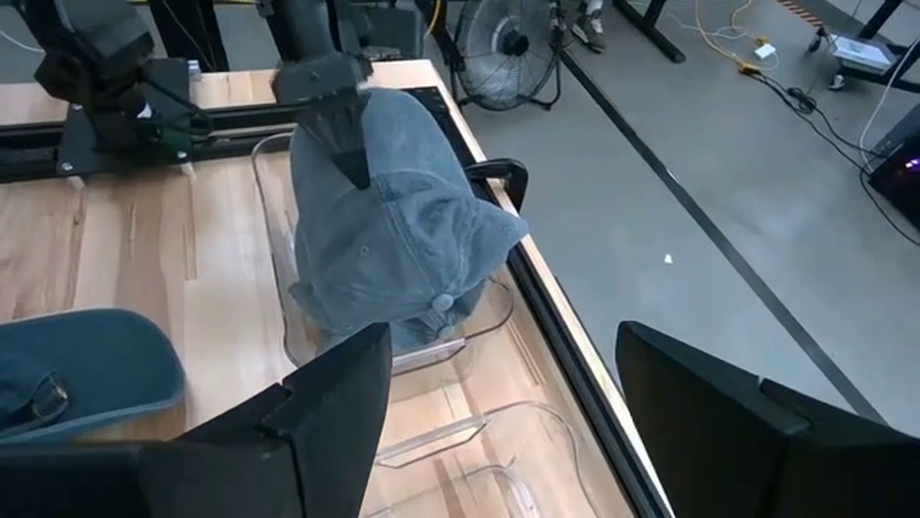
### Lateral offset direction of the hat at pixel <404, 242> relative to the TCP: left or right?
left

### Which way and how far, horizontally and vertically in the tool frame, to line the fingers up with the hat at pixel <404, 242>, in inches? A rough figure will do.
left 2, down 2

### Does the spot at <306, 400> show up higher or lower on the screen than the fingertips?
lower

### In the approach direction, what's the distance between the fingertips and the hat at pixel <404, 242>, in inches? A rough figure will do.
9

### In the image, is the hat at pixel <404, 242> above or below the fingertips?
above

